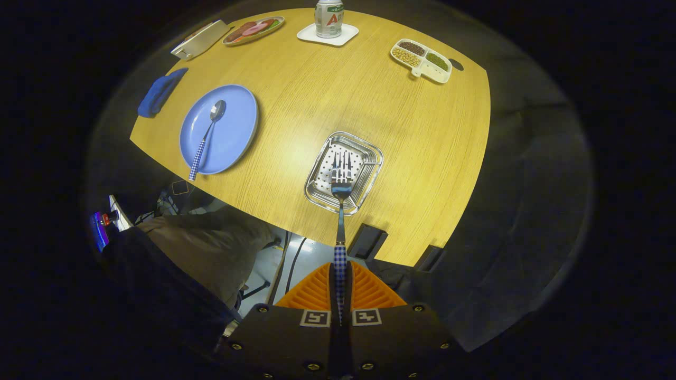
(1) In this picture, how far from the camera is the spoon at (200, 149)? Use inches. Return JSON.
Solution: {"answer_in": 9.6}
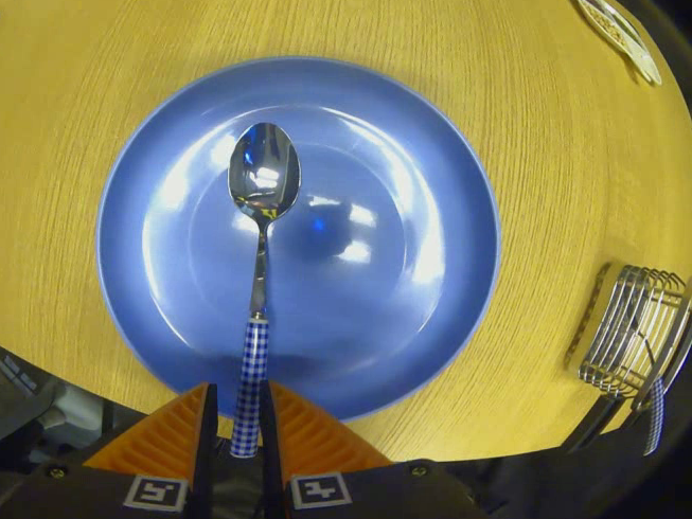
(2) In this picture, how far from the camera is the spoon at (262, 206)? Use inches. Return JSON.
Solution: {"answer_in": 6.4}
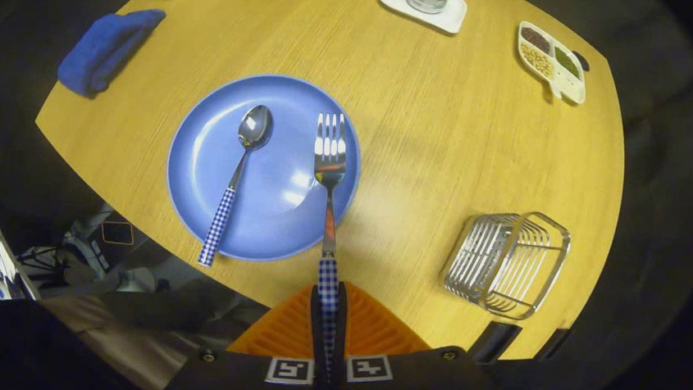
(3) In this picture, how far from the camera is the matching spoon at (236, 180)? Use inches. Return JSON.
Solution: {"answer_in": 10.0}
